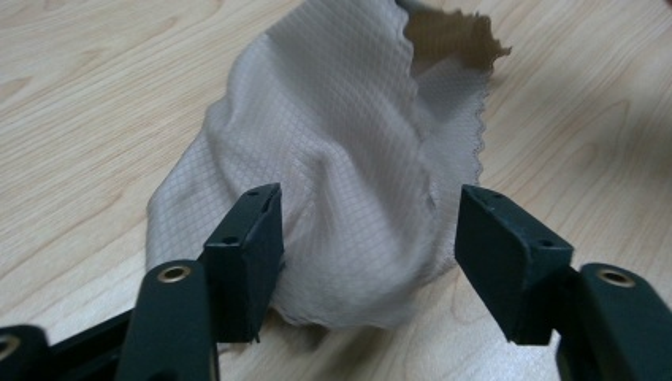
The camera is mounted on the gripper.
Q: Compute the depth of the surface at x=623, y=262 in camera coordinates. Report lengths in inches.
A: The depth is 5.5 in.
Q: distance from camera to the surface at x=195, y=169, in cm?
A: The camera is 12.7 cm from the surface at x=195, y=169.
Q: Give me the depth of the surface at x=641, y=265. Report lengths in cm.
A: Its depth is about 13.8 cm.
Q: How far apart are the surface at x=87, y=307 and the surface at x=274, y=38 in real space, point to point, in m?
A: Roughly 0.114 m.
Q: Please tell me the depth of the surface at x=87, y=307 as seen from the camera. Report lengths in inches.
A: The camera is 4.6 in from the surface at x=87, y=307.
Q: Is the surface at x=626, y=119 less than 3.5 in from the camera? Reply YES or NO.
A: NO
